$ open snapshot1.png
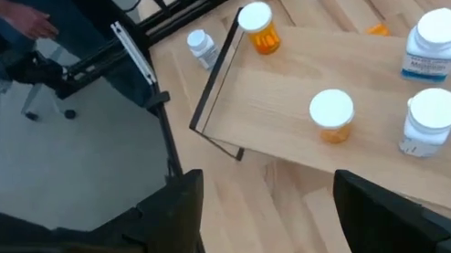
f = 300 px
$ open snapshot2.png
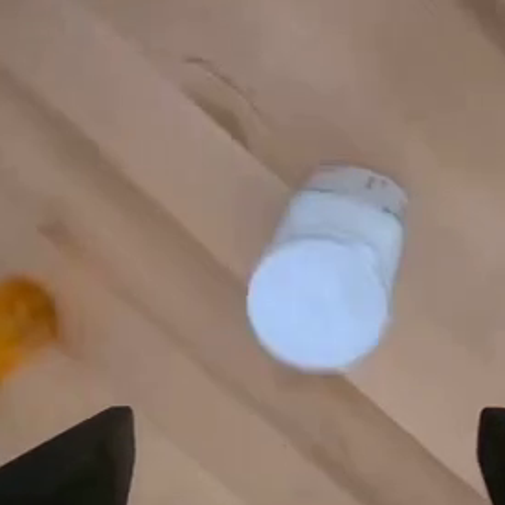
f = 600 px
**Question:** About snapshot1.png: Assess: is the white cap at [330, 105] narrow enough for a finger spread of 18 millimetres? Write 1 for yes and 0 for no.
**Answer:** 0

